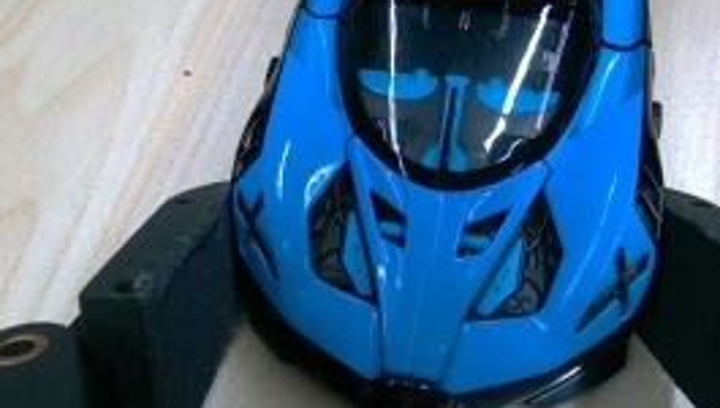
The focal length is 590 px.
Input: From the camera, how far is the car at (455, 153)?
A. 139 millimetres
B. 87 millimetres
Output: B
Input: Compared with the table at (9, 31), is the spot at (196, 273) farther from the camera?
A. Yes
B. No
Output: B
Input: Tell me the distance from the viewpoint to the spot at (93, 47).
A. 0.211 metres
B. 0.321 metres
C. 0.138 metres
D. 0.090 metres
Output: C
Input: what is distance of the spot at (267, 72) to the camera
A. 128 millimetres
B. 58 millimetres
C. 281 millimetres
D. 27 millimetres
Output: A
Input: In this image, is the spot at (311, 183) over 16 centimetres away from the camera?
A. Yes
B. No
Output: B
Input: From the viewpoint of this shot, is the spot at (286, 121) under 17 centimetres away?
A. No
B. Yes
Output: B
